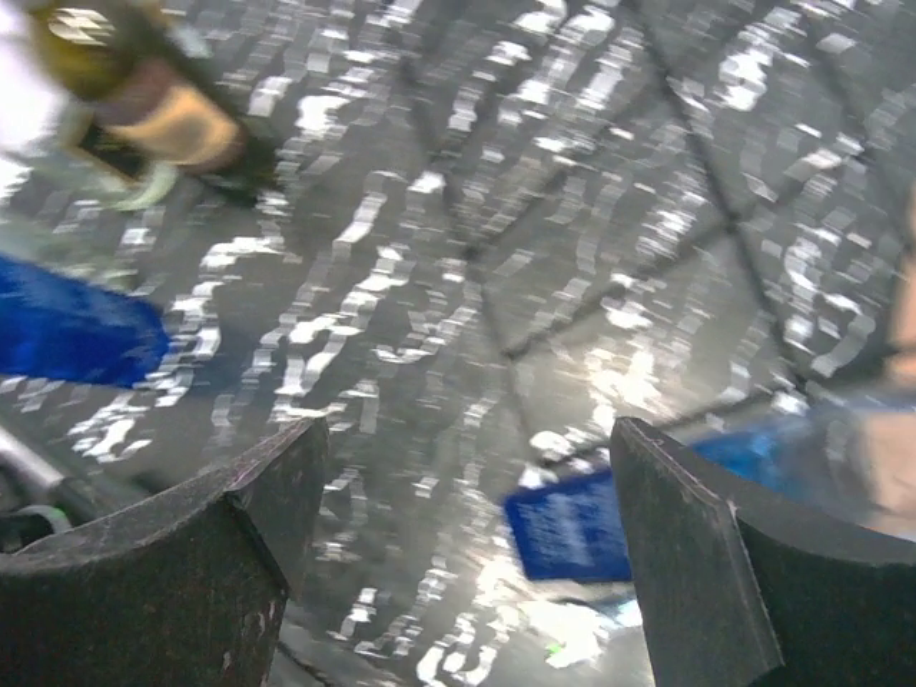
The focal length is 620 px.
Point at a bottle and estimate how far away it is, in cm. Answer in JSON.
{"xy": [115, 57], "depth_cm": 35.5}
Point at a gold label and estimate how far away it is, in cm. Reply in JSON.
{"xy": [186, 132], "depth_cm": 41.9}
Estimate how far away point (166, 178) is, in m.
0.550
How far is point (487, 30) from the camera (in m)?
0.520
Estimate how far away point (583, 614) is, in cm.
43.5
